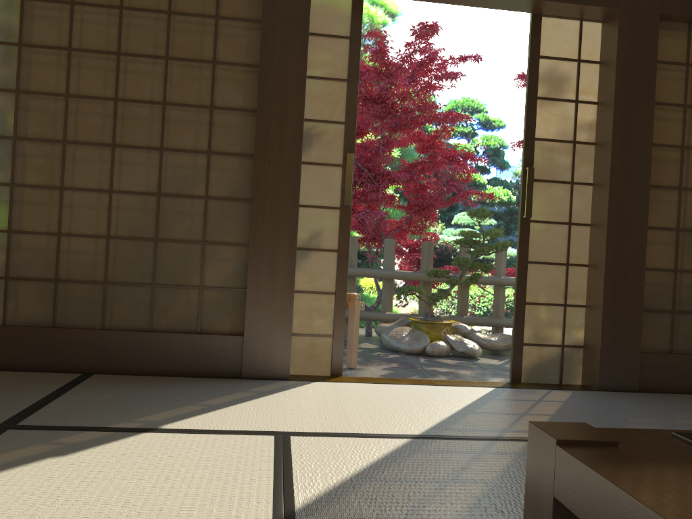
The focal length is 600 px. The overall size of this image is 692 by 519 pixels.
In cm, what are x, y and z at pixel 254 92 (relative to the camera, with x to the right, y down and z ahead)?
(-51, -93, 334)

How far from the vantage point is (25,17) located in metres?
3.21

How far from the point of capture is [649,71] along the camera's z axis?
3.50 meters

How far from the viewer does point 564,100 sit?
365 centimetres

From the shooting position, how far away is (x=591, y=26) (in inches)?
145

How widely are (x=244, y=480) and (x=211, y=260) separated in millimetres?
1729

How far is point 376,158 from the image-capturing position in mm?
6505

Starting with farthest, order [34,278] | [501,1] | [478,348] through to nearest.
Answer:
[478,348] → [501,1] → [34,278]

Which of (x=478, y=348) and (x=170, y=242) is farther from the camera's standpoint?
(x=478, y=348)

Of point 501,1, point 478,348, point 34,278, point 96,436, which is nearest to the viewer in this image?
point 96,436

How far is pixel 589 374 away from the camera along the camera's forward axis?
3579 mm

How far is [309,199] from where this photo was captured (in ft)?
11.5

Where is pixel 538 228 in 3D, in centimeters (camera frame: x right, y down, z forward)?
(117, -19, 365)

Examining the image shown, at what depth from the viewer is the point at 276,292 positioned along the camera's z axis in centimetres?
327

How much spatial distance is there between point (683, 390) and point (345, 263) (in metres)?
2.16

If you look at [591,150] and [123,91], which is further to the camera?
[591,150]

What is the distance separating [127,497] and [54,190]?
7.03 feet

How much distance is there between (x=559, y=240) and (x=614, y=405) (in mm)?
1049

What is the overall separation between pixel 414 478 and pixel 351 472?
0.65 feet

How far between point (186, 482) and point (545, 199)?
9.00 feet

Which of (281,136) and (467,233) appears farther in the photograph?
(467,233)

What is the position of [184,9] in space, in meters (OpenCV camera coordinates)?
(-0.89, -1.38, 3.30)

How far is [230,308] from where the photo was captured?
10.9 feet
